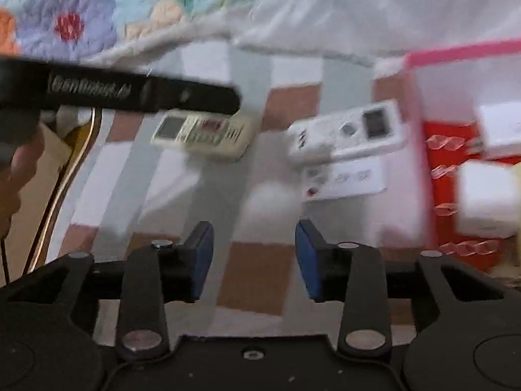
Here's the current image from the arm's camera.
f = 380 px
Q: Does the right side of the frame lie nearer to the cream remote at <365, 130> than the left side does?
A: Yes
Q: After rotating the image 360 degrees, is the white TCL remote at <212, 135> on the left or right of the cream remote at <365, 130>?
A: Left
